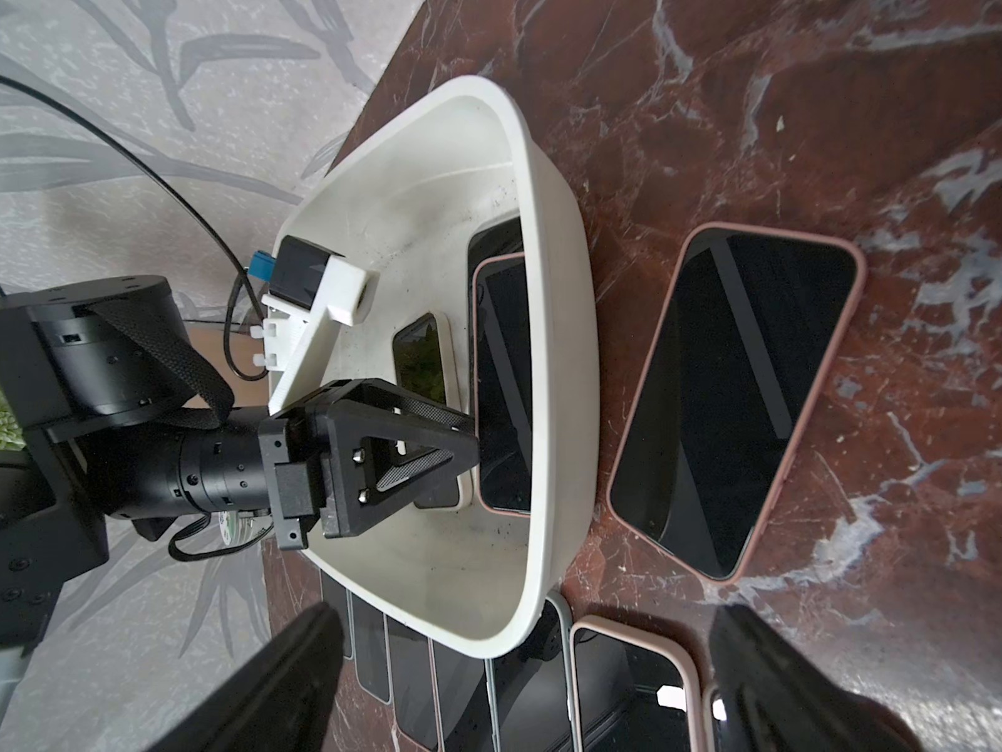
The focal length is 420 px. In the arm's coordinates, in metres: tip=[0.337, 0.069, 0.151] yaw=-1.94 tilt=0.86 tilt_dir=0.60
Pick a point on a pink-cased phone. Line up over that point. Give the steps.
Pink-cased phone: pixel (712, 225)
Spot straight below the gripper: (737, 492)
Offset right in the picture ≈ -0.014 m
Offset up in the picture ≈ 0.118 m
Picture right, in the arm's axes = (cos(yaw), sin(yaw)) = (cos(-1.94), sin(-1.94)) = (-0.361, -0.933)
Picture up, in the arm's axes = (-sin(yaw), cos(yaw)) = (0.933, -0.361)
Move = offset right × picture right + offset up × picture up = -0.014 × (-0.361, -0.933) + 0.118 × (0.933, -0.361) = (0.115, -0.030) m
Goal = tip + move = (0.337, 0.069) + (0.115, -0.030) = (0.452, 0.039) m
Length of the move = √(0.115² + (-0.030)²) = 0.119 m
Already lined up (within 0.02 m)? 0.119 ≥ 0.02, so no
